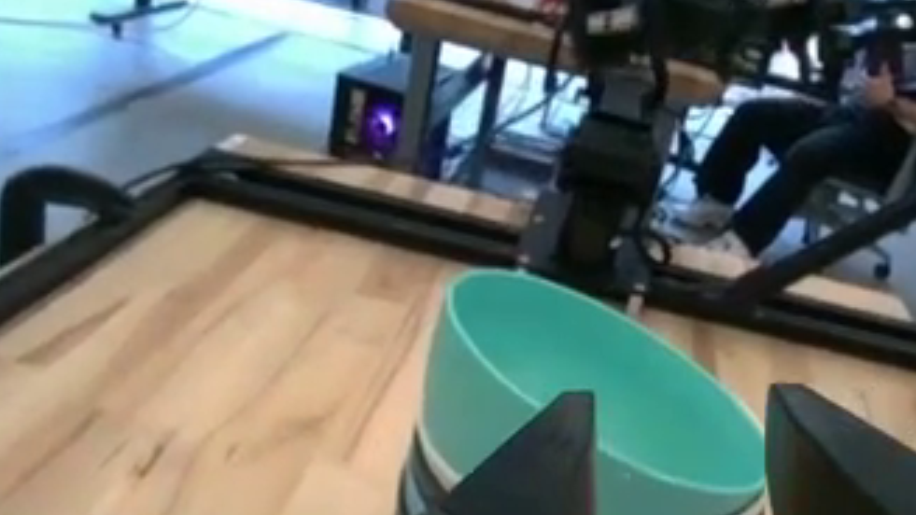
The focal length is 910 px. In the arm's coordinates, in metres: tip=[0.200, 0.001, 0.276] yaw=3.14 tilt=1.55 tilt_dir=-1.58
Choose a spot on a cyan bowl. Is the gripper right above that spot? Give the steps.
Cyan bowl: at (533, 342)
Where the gripper would land: below the picture
Gap right in the picture ≈ -0.005 m
Gap up in the picture ≈ 0.286 m
Picture right, in the arm's axes = (cos(yaw), sin(yaw)) = (cos(3.14), sin(3.14)) = (-1.000, 0.002)
Picture up, in the arm's axes = (-sin(yaw), cos(yaw)) = (-0.002, -1.000)
Move = gap right · picture right + gap up · picture up = -0.005 · (-1.000, 0.002) + 0.286 · (-0.002, -1.000) = (0.004, -0.286) m
Target = tip + move = (0.200, 0.001) + (0.004, -0.286) = (0.204, -0.285) m
Distance to move = √(0.004² + (-0.286)²) = 0.286 m
Lined up (within 0.02 m)? 0.286 ≥ 0.02, so no
